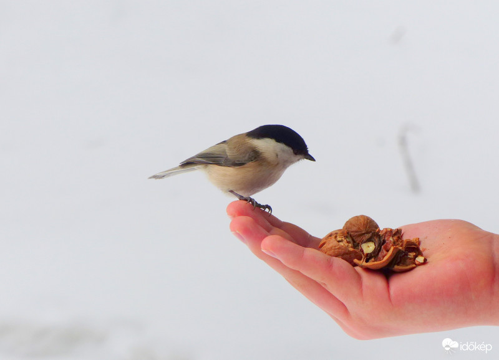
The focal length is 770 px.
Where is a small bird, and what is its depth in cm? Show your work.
Location: (247, 161)
Edges: (149, 177), (306, 147)
Apparent span = √((306 − 149)² + (177 − 147)²) = 160 px
Physical span ≈ 10.2 cm
Depth = focal length × physical span ÷ apparent span = 770 × 10.2 ÷ 160 = 49.1 cm
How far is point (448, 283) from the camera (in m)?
0.382
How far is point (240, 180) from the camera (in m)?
0.488
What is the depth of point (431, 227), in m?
0.450
